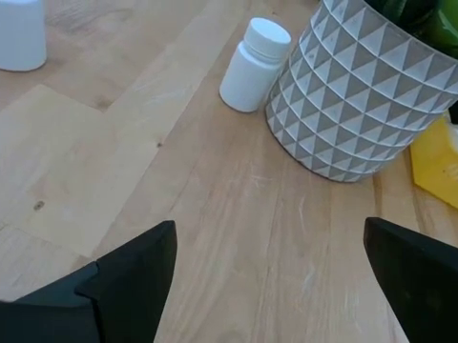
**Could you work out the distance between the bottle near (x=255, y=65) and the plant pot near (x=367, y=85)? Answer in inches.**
Roughly 3.5 in.

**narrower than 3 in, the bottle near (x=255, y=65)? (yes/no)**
Yes.

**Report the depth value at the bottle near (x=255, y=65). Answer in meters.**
Roughly 0.245 m.

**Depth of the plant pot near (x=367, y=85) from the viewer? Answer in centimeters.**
Roughly 20.5 cm.

